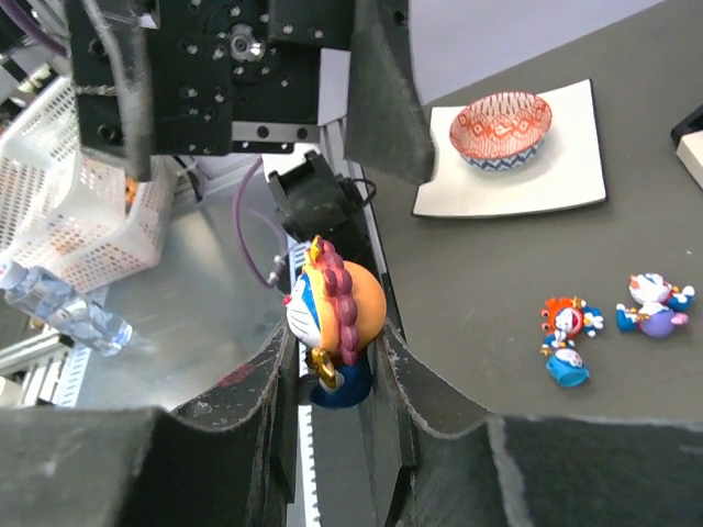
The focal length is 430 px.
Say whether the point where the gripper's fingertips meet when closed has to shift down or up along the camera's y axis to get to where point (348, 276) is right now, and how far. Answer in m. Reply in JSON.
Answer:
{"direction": "up", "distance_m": 0.018}

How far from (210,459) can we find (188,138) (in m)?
0.178

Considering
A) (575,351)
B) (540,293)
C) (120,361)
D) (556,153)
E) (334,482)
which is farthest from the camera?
(120,361)

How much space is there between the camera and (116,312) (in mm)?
679

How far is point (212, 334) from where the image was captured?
572 millimetres

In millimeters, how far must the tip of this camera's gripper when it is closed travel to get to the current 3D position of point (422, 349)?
320

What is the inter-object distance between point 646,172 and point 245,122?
0.462 m

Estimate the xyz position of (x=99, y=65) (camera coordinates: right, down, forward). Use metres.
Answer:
(-0.094, -0.076, 0.159)

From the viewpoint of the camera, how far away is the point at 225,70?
0.181 metres

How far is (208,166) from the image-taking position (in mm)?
809

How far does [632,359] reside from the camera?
0.371 m

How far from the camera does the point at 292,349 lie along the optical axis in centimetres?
11.0

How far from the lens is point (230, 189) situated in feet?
2.484

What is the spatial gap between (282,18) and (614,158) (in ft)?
1.506

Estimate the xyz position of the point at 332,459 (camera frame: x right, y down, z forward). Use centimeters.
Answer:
(-1.8, 18.6, 41.4)

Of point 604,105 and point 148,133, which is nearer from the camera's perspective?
point 148,133

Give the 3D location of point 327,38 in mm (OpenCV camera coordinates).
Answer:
(-11, -104, 195)

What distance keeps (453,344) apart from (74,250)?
1.840 ft

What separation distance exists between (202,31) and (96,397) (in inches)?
22.39

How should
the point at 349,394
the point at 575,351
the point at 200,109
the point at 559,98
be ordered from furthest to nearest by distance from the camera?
the point at 559,98 > the point at 575,351 > the point at 200,109 > the point at 349,394

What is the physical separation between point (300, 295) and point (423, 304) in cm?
38.0

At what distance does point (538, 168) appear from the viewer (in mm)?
516

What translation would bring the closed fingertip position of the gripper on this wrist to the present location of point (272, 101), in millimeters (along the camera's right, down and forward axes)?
(-34, -100, 57)

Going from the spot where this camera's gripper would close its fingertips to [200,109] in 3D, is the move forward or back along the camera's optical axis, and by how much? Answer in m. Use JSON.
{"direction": "forward", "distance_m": 0.033}

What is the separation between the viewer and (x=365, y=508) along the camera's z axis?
0.217ft

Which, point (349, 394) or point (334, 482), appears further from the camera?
point (334, 482)
